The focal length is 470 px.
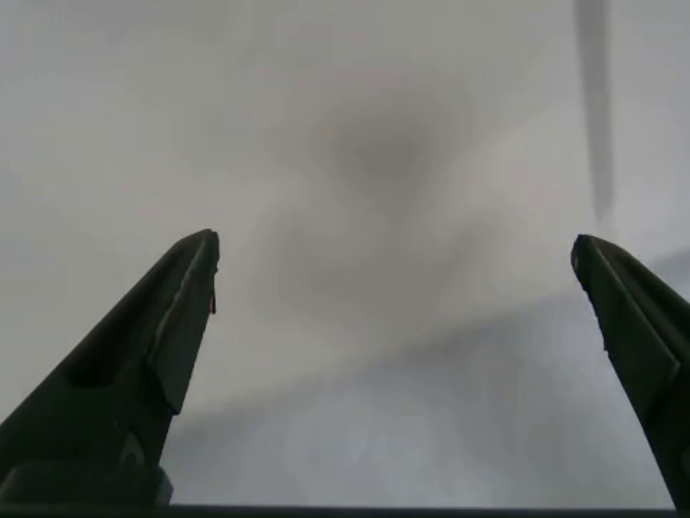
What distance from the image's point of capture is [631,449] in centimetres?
55.4

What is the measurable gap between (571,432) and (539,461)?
2.25 inches

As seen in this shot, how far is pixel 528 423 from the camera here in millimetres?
626

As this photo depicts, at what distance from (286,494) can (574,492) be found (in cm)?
45.1

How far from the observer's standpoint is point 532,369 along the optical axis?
63.9 centimetres

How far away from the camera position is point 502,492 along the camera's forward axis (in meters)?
0.625

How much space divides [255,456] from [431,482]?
33.3 cm

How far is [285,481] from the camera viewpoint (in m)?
0.799

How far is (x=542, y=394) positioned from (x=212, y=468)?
601 millimetres

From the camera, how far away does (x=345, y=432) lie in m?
0.762

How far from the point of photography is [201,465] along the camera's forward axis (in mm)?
880

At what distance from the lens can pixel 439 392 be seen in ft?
2.288

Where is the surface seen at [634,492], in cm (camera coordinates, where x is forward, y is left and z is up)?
(54.2, -34.5, -27.9)

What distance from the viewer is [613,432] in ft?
1.869

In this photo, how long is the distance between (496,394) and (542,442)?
83mm

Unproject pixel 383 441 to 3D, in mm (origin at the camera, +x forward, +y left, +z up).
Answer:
(727, -59, -283)

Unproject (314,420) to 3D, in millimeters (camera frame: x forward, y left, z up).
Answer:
(796, 52, -274)
